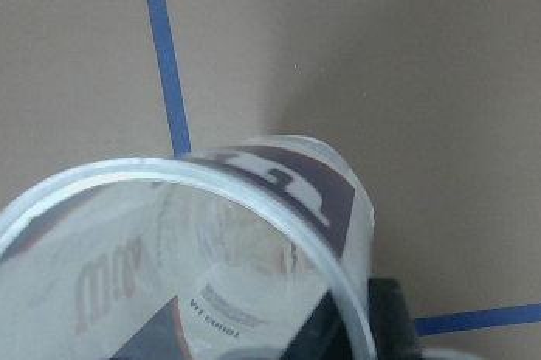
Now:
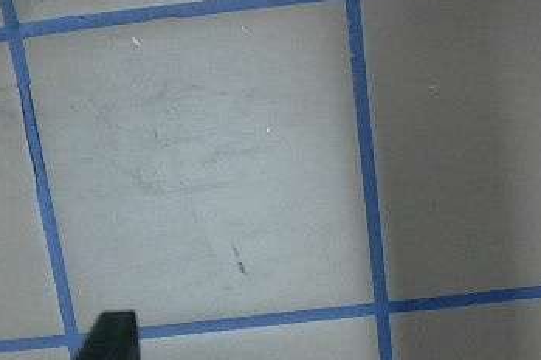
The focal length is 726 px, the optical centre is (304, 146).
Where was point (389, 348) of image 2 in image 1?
out of view
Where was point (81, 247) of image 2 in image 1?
out of view
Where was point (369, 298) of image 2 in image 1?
out of view
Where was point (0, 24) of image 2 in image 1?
out of view
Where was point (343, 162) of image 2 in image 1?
out of view
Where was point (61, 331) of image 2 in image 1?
out of view
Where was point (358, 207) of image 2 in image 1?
out of view
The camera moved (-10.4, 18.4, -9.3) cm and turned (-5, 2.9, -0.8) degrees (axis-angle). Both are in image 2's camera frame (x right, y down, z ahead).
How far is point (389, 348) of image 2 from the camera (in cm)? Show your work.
Same point in image 1: out of view, so can't triangulate
Estimated depth ≈ 55.9 cm
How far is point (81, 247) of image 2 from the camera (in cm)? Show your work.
Same point in image 1: out of view, so can't triangulate
Estimated depth ≈ 54.4 cm
